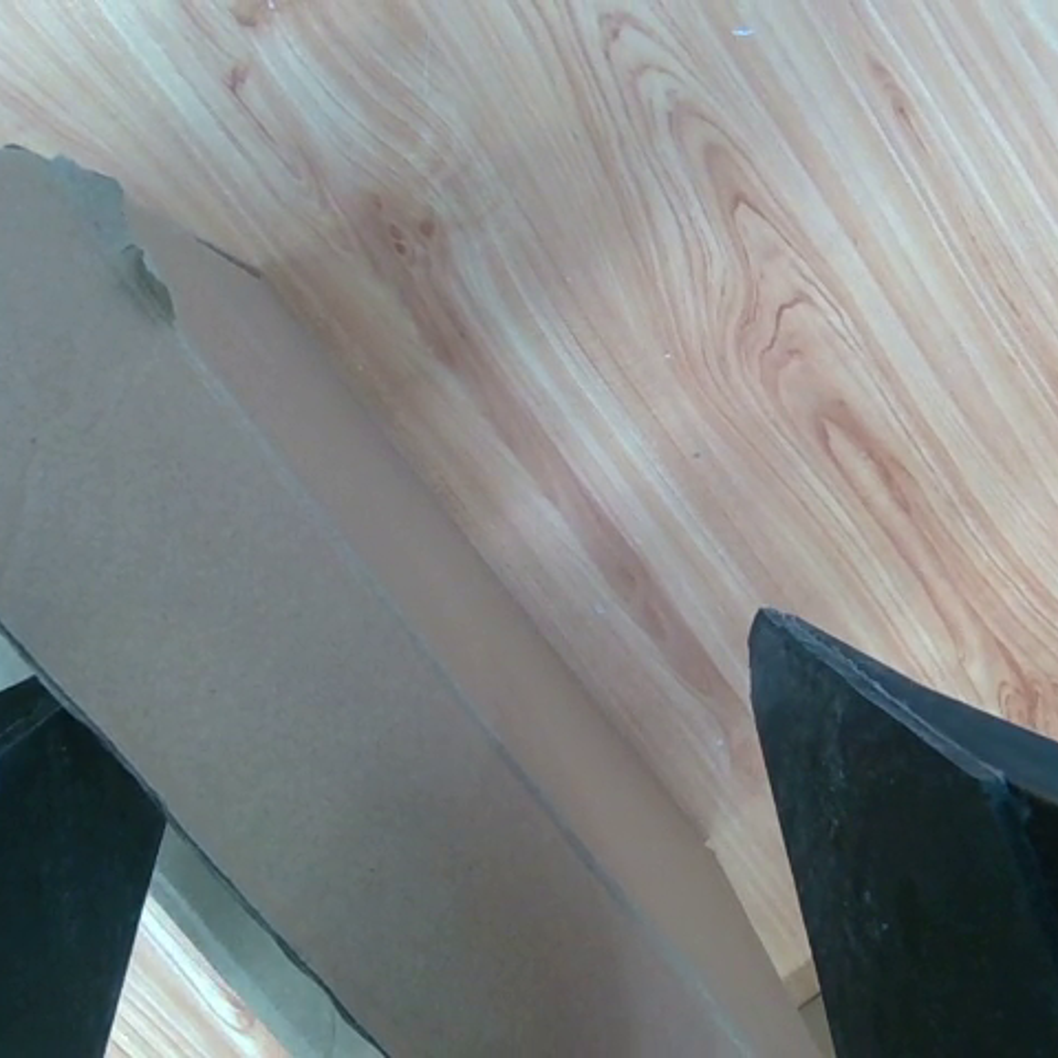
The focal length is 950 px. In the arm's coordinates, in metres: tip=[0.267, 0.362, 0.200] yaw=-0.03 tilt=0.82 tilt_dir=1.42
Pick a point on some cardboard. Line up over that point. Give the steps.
Cardboard: pixel (71, 384)
Going straight down, the gripper lands at: (398, 540)
Error right in the image ≈ -0.047 m
Error up in the image ≈ 0.038 m
Image right, in the arm's axes = (cos(yaw), sin(yaw)) = (cos(-0.03), sin(-0.03)) = (1.000, -0.030)
Image up, in the arm's axes = (-sin(yaw), cos(yaw)) = (0.030, 1.000)
Move = error right * image right + error up * image up = -0.047 * (1.000, -0.030) + 0.038 * (0.030, 1.000) = (-0.046, 0.039) m
New position = tip + move = (0.267, 0.362) + (-0.046, 0.039) = (0.221, 0.401) m
Length of the move = sqrt((-0.046)^2 + 0.039^2) = 0.060 m
Lined up before the move (within 0.02 m)? 0.060 >= 0.02, so no
